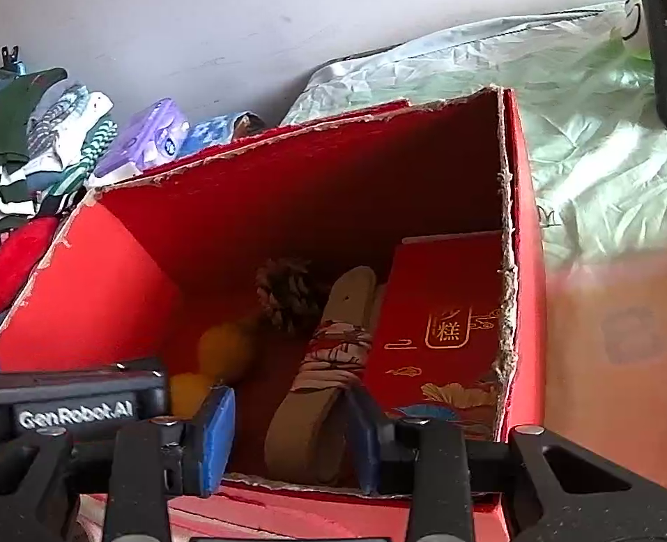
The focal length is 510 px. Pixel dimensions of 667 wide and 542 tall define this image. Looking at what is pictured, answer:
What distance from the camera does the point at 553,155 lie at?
0.368 metres

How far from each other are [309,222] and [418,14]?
40.8 cm

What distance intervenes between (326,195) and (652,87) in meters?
0.311

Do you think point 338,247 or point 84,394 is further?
point 338,247

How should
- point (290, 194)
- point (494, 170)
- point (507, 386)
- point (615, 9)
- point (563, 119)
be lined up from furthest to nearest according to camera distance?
point (615, 9) → point (563, 119) → point (290, 194) → point (494, 170) → point (507, 386)

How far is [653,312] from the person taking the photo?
0.252m

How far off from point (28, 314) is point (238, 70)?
0.553 metres

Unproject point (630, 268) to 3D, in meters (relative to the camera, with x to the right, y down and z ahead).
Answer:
(0.180, -0.002, 0.278)

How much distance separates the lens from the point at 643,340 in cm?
24.5

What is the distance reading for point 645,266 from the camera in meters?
0.274

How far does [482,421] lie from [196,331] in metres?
0.250

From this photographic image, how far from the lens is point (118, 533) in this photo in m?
0.056

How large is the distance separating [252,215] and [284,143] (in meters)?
0.066

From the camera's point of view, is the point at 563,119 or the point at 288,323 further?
the point at 563,119

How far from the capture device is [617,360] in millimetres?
246

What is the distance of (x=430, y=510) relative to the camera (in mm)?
66

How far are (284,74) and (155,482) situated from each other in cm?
72.0

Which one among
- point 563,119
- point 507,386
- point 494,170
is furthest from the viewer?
point 563,119

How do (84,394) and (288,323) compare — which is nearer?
(84,394)

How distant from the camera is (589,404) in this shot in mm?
237

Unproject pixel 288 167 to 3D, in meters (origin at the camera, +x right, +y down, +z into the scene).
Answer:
(-0.025, -0.059, 0.291)

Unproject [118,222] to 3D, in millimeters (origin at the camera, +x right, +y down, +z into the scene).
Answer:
(-161, -36, 366)

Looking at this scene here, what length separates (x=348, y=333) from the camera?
0.925 ft
